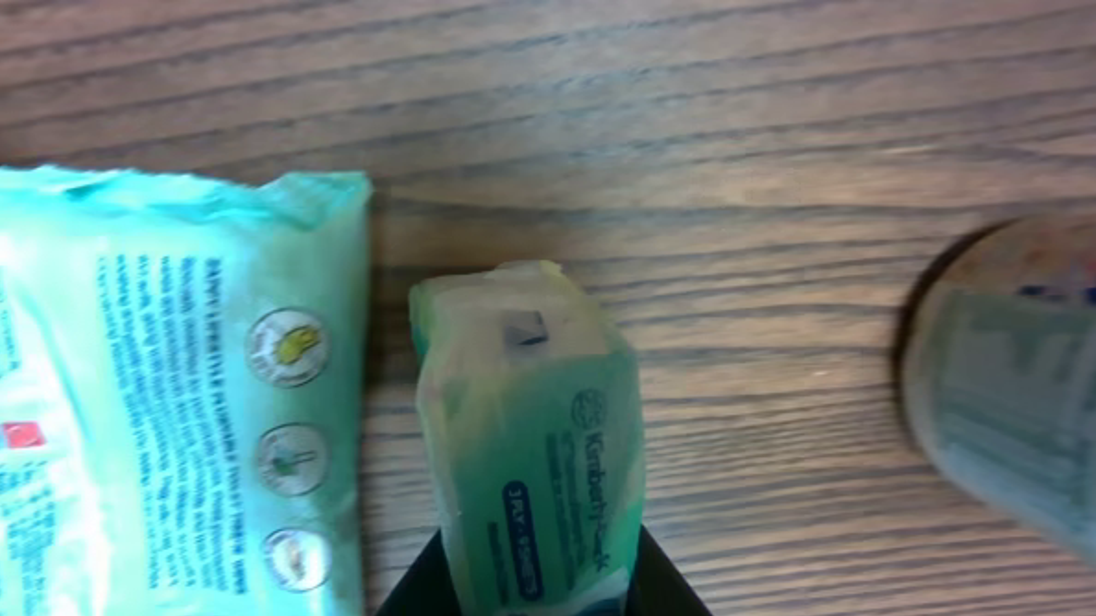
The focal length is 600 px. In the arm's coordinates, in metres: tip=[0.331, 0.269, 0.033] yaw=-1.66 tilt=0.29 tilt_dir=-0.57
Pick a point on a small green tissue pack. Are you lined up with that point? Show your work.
Small green tissue pack: pixel (532, 443)
Going straight down, the gripper lands at: (561, 549)
Error right in the picture ~ -0.006 m
Error up in the picture ~ 0.026 m
Picture right, in the arm's axes = (cos(yaw), sin(yaw)) = (cos(-1.66), sin(-1.66)) = (-0.089, -0.996)
Picture up, in the arm's axes = (-sin(yaw), cos(yaw)) = (0.996, -0.089)
Move = error right * picture right + error up * picture up = -0.006 * (-0.089, -0.996) + 0.026 * (0.996, -0.089) = (0.026, 0.004) m
New position = tip + move = (0.331, 0.269) + (0.026, 0.004) = (0.357, 0.273) m
Length of the move = sqrt(0.026**2 + 0.004**2) = 0.026 m
Lined up (within 0.02 m)? 0.026 >= 0.02, so no
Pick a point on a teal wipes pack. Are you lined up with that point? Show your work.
Teal wipes pack: pixel (163, 406)
Going straight down, the gripper lands at: (561, 549)
Error right in the picture ~ -0.063 m
Error up in the picture ~ 0.022 m
Picture right, in the arm's axes = (cos(yaw), sin(yaw)) = (cos(-1.66), sin(-1.66)) = (-0.089, -0.996)
Picture up, in the arm's axes = (-sin(yaw), cos(yaw)) = (0.996, -0.089)
Move = error right * picture right + error up * picture up = -0.063 * (-0.089, -0.996) + 0.022 * (0.996, -0.089) = (0.028, 0.061) m
New position = tip + move = (0.331, 0.269) + (0.028, 0.061) = (0.359, 0.330) m
Length of the move = sqrt(0.028**2 + 0.061**2) = 0.067 m
Lined up (within 0.02 m)? 0.067 >= 0.02, so no
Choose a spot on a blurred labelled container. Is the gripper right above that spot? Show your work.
Blurred labelled container: pixel (1048, 406)
Going straight down, the gripper lands at: (561, 549)
Error right in the picture ~ 0.079 m
Error up in the picture ~ 0.022 m
Picture right, in the arm's axes = (cos(yaw), sin(yaw)) = (cos(-1.66), sin(-1.66)) = (-0.089, -0.996)
Picture up, in the arm's axes = (-sin(yaw), cos(yaw)) = (0.996, -0.089)
Move = error right * picture right + error up * picture up = 0.079 * (-0.089, -0.996) + 0.022 * (0.996, -0.089) = (0.015, -0.081) m
New position = tip + move = (0.331, 0.269) + (0.015, -0.081) = (0.346, 0.188) m
Length of the move = sqrt(0.015**2 + (-0.081)**2) = 0.082 m
Lined up (within 0.02 m)? 0.082 >= 0.02, so no
